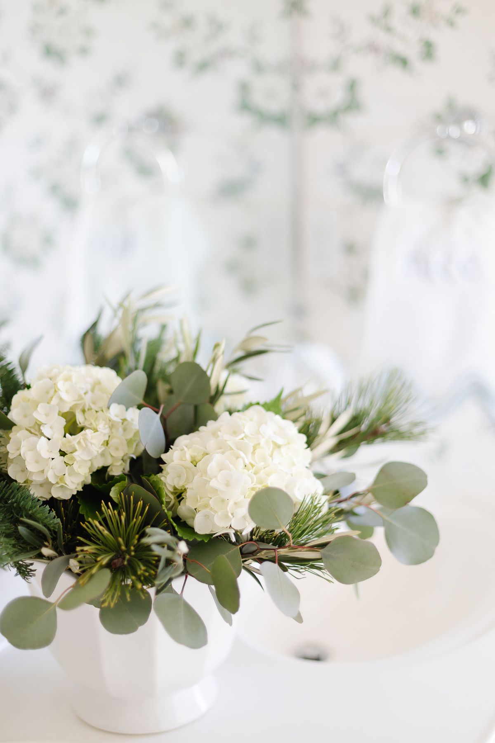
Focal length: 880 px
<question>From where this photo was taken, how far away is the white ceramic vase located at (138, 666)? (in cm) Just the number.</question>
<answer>94</answer>
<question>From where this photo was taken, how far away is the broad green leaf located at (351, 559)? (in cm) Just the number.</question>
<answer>86</answer>
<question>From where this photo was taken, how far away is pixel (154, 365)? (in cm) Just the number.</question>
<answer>106</answer>
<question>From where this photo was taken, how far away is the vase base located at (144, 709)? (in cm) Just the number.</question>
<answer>100</answer>
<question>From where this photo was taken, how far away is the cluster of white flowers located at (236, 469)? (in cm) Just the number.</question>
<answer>86</answer>
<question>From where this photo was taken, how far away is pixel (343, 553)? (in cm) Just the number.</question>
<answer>87</answer>
